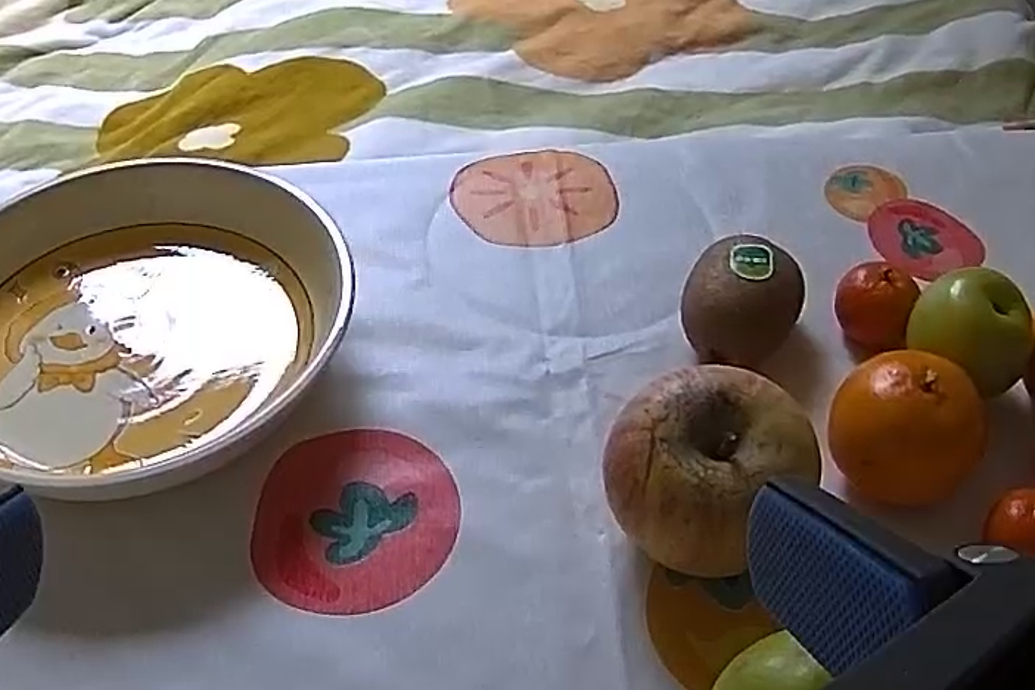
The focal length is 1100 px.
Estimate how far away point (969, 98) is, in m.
0.866
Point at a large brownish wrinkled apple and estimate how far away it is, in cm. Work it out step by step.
Location: (709, 466)
Edges: (638, 550), (767, 379)
Apparent size = √((767 − 638)² + (550 − 379)²) = 214 px
True size ≈ 6.9 cm
Distance = focal length × true size / apparent size = 1100 × 6.9 / 214 = 35.5 cm
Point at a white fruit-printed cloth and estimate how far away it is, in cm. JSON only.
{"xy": [532, 636], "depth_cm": 34.5}
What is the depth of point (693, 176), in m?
0.534
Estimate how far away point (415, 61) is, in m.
0.972
